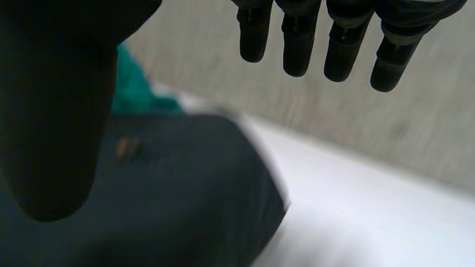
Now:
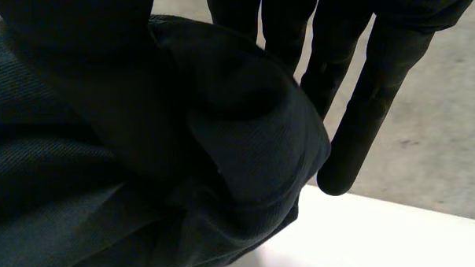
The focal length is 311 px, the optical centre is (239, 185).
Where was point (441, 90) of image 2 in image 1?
out of view
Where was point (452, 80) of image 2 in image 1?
out of view
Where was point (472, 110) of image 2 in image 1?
out of view
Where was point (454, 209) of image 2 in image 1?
out of view
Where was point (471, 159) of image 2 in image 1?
out of view
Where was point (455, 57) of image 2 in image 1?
out of view
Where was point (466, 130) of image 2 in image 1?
out of view
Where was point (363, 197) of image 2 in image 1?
out of view
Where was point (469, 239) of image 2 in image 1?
out of view
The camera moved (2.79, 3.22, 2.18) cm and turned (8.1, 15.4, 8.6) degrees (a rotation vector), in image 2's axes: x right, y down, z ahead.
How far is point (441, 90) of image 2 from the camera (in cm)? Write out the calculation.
Same point in image 1: out of view, so can't triangulate
Depth by eye ~ 50.1 cm
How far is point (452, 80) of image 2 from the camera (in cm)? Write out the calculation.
Same point in image 1: out of view, so can't triangulate
Depth by eye ~ 49.4 cm
